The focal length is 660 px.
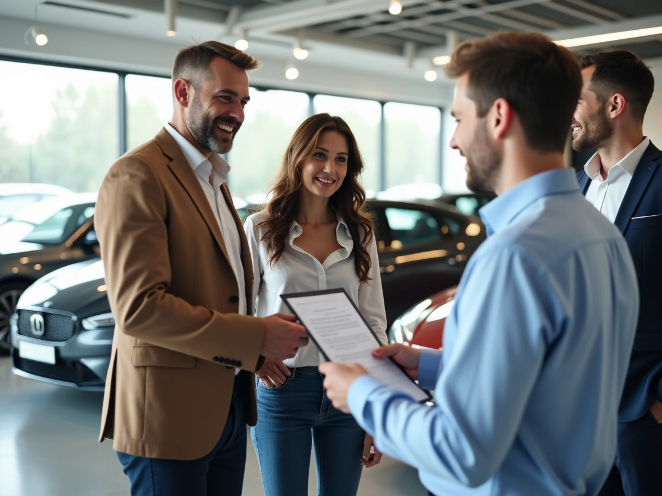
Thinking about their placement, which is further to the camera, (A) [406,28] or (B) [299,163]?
(A) [406,28]

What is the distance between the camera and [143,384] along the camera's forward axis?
1528 millimetres

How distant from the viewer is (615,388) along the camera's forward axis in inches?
42.6

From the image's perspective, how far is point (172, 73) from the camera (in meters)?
1.81

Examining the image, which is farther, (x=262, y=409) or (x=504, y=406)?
(x=262, y=409)

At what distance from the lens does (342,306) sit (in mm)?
1473

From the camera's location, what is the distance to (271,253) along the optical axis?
211 cm

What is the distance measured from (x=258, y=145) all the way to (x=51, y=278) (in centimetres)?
701

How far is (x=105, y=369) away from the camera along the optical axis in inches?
151

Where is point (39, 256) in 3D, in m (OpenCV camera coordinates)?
(-2.42, 0.07, 5.51)

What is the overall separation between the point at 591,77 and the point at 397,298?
3.26 meters

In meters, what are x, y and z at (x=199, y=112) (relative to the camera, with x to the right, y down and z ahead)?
(-0.34, -0.35, 1.73)

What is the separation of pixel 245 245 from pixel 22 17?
7452 mm

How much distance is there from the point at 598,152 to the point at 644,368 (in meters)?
0.66

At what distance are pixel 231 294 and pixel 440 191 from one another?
12941mm

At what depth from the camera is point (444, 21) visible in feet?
28.9

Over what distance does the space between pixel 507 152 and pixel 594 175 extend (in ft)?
3.67

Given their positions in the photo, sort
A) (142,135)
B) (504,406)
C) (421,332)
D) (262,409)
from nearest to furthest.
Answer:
(504,406), (262,409), (421,332), (142,135)

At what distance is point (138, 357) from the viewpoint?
153 cm

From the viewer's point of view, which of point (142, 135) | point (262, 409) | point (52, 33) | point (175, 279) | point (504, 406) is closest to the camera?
point (504, 406)

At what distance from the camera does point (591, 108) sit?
1908 mm

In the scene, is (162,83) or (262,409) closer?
(262,409)

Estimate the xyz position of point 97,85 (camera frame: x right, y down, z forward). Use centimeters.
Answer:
(-323, -225, 917)
